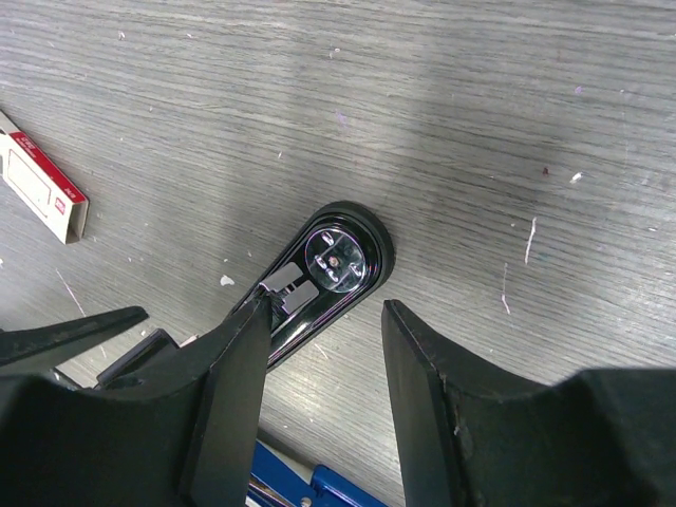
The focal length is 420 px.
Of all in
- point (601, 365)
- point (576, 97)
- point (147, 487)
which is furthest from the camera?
point (601, 365)

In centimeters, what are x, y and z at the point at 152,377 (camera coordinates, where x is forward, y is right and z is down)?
(7.8, -3.4, 2.2)

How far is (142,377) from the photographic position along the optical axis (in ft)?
0.26

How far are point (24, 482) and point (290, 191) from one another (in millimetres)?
157

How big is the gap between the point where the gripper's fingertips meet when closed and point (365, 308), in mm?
43

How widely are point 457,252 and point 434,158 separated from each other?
0.119 ft

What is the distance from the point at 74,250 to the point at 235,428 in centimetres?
26.3

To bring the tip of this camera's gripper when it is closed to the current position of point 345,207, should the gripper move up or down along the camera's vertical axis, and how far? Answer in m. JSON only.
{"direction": "up", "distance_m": 0.038}

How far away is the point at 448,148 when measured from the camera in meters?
0.14

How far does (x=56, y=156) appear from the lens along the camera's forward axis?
264mm

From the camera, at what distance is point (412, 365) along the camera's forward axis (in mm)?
94

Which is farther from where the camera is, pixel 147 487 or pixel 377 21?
pixel 377 21

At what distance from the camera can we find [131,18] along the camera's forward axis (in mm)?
193

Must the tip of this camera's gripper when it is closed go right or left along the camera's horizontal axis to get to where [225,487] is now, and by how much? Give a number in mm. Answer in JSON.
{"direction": "left", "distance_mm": 20}

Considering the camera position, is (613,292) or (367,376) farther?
(367,376)

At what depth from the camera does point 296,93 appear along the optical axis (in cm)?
16.6

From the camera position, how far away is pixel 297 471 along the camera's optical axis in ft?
0.85

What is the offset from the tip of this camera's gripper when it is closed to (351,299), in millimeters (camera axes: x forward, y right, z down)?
(25, 10, -1)

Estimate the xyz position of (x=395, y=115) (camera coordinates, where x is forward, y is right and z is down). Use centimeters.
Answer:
(15.0, 2.3, -5.2)

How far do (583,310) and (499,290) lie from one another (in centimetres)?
2.8

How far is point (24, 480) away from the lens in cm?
3.5

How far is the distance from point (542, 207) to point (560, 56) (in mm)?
46

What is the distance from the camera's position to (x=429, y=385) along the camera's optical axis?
78 millimetres

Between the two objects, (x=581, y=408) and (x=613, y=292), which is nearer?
(x=581, y=408)

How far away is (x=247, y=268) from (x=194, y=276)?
0.04 m

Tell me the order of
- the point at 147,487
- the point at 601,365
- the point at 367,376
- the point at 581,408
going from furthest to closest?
the point at 367,376, the point at 601,365, the point at 147,487, the point at 581,408

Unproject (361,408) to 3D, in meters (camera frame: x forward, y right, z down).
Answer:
(0.213, 0.015, 0.077)
